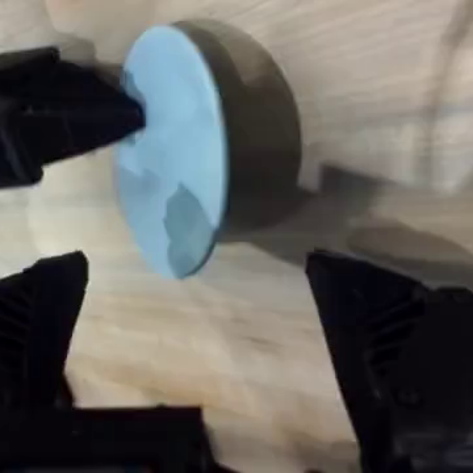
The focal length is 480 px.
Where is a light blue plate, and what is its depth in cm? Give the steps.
Position in the image: (171, 159)
Edges: (172, 26), (172, 276)
Size in the image = 276 − 26 = 250 px
True size ≈ 11.2 cm
Distance from the camera = focal length × true size ÷ size in the image = 480 × 11.2 ÷ 250 = 21.5 cm
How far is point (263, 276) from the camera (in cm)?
25.1
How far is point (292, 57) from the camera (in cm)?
19.6
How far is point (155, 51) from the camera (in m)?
0.216
